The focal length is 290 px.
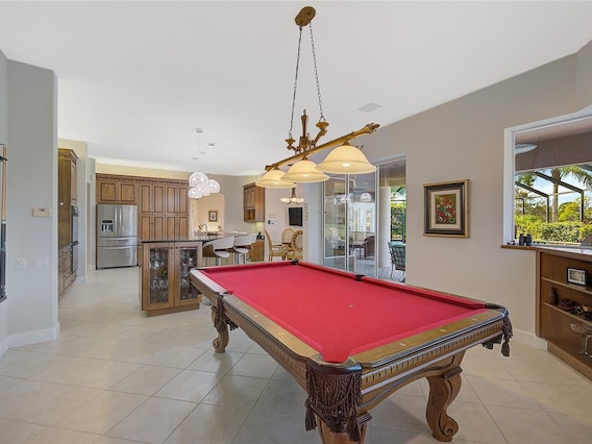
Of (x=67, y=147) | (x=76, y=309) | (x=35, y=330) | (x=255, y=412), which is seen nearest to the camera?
(x=255, y=412)

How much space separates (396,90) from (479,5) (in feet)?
4.42

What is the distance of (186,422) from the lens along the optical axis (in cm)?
190

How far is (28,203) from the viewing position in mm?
3148

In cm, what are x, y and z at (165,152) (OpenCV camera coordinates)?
(-298, -159, 674)

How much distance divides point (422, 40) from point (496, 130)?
4.85 feet

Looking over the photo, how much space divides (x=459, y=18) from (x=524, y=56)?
103cm

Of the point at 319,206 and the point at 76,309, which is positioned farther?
the point at 319,206

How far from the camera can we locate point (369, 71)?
299 cm

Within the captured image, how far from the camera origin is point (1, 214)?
9.15 ft

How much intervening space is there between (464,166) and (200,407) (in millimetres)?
3707

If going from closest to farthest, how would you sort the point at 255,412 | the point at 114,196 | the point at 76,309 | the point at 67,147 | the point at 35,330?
1. the point at 255,412
2. the point at 35,330
3. the point at 76,309
4. the point at 67,147
5. the point at 114,196

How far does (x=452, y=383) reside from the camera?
5.47 ft

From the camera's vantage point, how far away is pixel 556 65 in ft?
8.91

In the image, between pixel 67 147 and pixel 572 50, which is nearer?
pixel 572 50

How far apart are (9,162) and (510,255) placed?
5398 mm

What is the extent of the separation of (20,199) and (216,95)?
2.36 meters

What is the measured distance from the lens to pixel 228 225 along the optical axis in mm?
9809

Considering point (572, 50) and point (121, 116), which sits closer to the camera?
point (572, 50)

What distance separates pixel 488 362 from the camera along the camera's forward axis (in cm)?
268

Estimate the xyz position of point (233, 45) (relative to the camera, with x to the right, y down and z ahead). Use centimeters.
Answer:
(-55, -159, 260)

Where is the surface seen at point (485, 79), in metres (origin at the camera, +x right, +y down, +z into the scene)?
(2.10, -1.57, 3.08)

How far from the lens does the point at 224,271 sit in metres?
2.90
